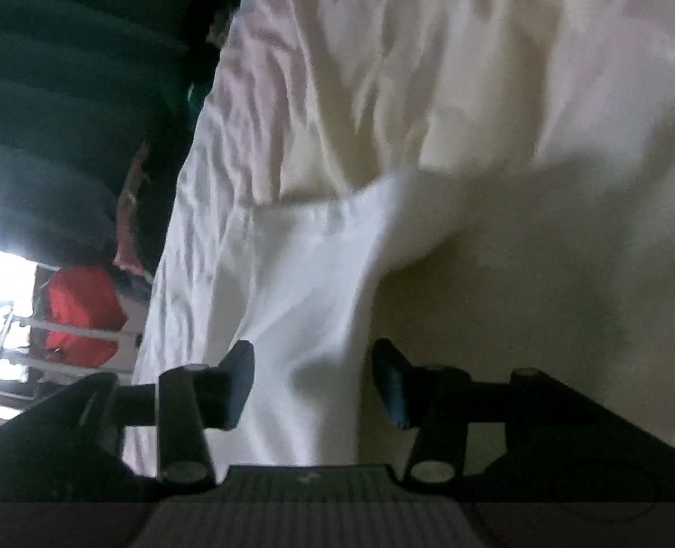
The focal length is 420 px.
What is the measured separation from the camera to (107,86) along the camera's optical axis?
3.920ft

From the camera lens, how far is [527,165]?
6.05 inches

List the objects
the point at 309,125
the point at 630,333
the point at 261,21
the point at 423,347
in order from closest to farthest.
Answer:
the point at 630,333, the point at 423,347, the point at 309,125, the point at 261,21

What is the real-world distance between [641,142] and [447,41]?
12.7 centimetres

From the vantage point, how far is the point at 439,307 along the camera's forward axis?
17.0 centimetres

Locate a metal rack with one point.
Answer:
(8,346)

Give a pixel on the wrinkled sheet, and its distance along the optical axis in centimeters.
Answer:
(474, 40), 18.4 centimeters

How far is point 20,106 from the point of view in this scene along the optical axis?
1056mm

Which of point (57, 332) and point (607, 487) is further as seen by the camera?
point (57, 332)

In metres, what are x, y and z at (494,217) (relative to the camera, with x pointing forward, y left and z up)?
(0.161, -0.063, 0.022)

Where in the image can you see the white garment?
[332,295]

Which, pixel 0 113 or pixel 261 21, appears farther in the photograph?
pixel 0 113

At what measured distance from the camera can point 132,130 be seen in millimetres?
1284

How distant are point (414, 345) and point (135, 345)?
126.9 centimetres

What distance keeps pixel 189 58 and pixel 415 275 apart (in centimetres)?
113.8

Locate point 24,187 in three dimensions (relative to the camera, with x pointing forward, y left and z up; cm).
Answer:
(114.2, 106.9, 28.9)

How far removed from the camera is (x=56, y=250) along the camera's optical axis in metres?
1.257

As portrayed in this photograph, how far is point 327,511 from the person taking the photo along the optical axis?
51mm

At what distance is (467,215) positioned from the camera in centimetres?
16.8
